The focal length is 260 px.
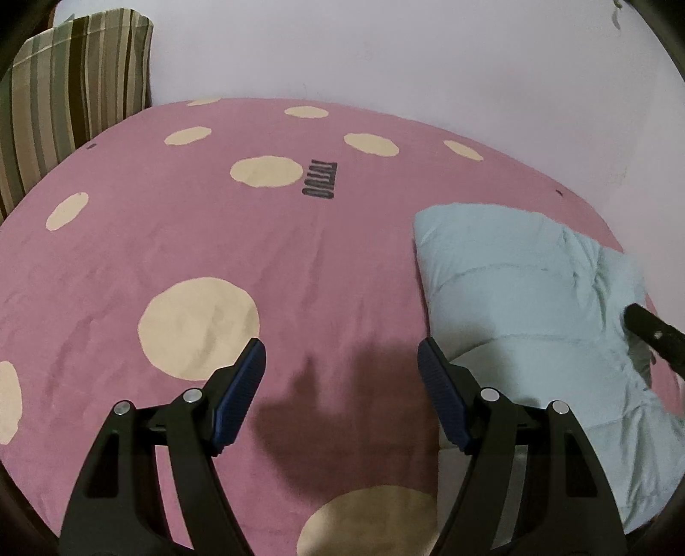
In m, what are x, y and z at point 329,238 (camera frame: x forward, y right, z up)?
(0.273, -0.015, 0.042)

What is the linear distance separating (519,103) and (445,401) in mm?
907

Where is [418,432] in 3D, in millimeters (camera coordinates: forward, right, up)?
(157, 53, -108)

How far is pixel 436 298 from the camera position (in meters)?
0.18

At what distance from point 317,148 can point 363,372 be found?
0.38 meters

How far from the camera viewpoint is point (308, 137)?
0.44m

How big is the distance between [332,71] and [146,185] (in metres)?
0.60

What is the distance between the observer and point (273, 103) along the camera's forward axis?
1.940 ft

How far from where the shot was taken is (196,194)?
0.960 ft

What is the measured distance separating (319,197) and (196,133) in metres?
0.37

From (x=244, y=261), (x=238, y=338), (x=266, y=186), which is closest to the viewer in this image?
(x=238, y=338)

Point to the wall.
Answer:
(385, 51)

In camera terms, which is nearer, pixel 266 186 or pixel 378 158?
pixel 266 186

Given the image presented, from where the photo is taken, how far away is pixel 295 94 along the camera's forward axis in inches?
25.35

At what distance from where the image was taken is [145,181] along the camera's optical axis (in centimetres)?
30.2

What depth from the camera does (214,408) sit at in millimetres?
67

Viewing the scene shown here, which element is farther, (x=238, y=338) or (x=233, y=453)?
(x=238, y=338)

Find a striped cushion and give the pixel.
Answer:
[73, 94]

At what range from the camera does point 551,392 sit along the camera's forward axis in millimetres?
83
